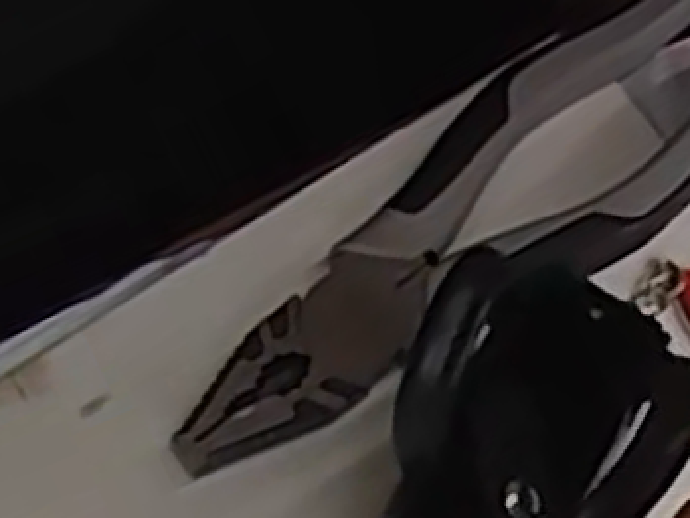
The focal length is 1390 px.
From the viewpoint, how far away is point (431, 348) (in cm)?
24.9

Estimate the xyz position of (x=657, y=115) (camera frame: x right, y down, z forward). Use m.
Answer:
(0.083, -0.038, 0.377)

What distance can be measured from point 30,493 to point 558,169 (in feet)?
0.53

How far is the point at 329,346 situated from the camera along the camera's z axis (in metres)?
0.33

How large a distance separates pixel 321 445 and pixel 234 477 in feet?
0.07

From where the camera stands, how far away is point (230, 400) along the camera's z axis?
0.32 meters

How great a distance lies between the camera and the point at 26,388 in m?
0.33

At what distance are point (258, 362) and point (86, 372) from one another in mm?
44

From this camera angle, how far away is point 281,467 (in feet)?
1.08

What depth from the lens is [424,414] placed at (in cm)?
25.2

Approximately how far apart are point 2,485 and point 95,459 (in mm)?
23

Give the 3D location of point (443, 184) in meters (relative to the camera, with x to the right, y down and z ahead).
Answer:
(0.024, -0.018, 0.347)

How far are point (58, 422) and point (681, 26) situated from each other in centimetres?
19.6

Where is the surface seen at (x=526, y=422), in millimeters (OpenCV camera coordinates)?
(34, 30, 260)

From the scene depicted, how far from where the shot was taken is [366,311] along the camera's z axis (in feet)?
1.09

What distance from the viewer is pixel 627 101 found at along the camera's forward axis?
379mm

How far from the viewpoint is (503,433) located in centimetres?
25.5

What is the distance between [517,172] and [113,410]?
0.12 metres
